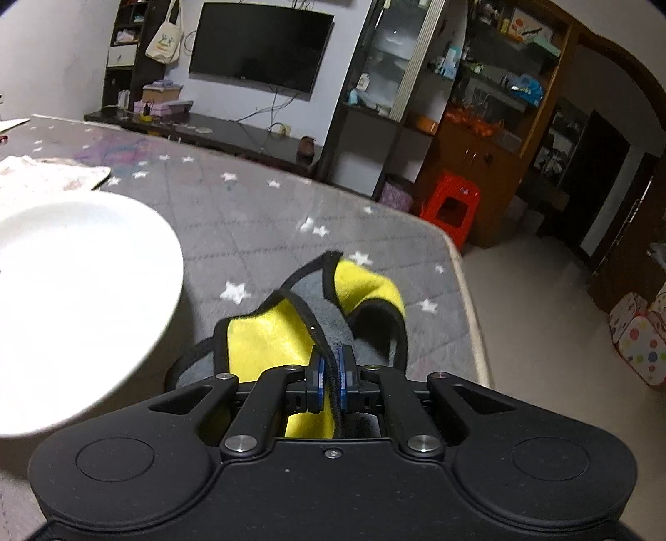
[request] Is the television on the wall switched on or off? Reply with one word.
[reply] Off
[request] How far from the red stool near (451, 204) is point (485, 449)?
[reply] approximately 6.7 ft
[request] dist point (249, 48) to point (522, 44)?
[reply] approximately 6.6 ft
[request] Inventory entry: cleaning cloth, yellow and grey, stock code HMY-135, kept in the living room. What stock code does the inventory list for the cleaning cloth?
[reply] The stock code listed for the cleaning cloth is HMY-135.
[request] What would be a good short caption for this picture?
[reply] Gripper pinching a yellow-and-grey cloth
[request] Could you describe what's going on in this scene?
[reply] A black gripper is pinching a yellow and grey cloth with black edging over a table covered in a grey, star-patterned cloth, with a large white dish to the left. Behind it is a living area with a wall-mounted TV, a long dark low cabinet, tall display cabinets and a red plastic stool. An arched opening on the right leads to a darker area.
